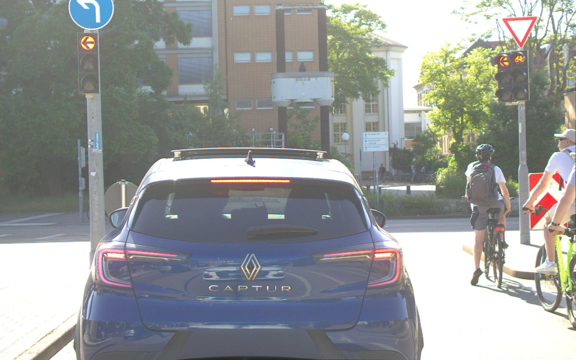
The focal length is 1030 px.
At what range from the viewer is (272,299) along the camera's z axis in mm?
4848

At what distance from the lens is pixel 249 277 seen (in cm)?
479

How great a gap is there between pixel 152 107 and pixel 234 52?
17.4 m

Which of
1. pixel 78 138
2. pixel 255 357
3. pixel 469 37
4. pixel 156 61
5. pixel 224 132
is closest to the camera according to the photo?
pixel 255 357

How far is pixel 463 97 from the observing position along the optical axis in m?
75.9

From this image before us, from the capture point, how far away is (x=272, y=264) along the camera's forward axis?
192 inches

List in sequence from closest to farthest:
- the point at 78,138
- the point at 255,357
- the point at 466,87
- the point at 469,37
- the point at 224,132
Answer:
the point at 255,357 < the point at 224,132 < the point at 78,138 < the point at 469,37 < the point at 466,87

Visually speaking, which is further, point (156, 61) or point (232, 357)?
point (156, 61)

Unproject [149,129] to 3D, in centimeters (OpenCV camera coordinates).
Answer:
(-728, -249, 5494)

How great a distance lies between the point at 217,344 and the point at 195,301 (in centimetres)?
24

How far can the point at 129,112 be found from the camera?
2071 inches

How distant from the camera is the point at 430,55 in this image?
7843 centimetres

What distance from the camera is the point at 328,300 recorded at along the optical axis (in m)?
4.91

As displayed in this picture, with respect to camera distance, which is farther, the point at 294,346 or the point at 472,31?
the point at 472,31

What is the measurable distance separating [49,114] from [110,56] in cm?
508

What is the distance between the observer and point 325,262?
4.94m

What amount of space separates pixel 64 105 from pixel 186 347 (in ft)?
158

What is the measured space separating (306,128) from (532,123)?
1149 inches

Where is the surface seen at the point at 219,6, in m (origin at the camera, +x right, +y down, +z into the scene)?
(-5.15, -13.05, 79.53)

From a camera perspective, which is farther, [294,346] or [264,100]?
[264,100]

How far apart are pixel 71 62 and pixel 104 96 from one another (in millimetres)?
2424

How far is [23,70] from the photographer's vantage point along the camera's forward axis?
5091 centimetres

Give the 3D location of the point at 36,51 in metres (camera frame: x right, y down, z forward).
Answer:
(-12.27, -6.12, 50.59)
